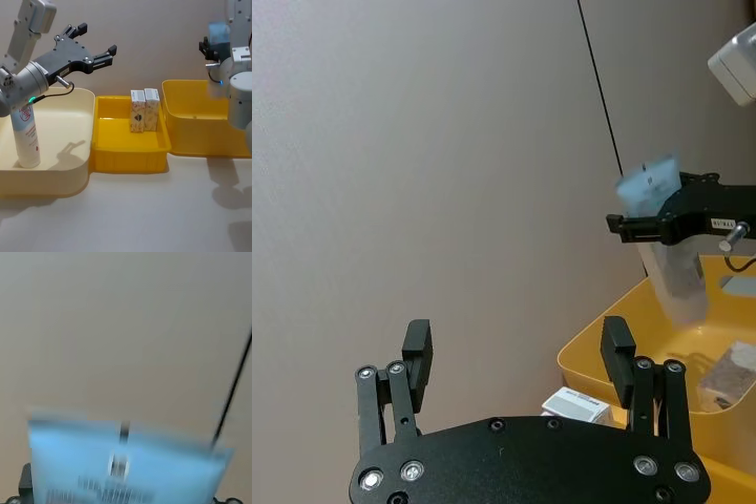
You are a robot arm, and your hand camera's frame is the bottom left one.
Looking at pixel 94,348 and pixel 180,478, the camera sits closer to pixel 180,478.
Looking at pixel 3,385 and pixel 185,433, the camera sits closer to pixel 3,385.
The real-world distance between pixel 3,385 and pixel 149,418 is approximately 11 cm.
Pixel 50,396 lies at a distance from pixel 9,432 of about 4 cm.
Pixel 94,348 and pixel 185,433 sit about 10 cm from each other.
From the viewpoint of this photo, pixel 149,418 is 25 cm away.
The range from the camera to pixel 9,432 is 23 cm.
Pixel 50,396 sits 23 cm from the camera.
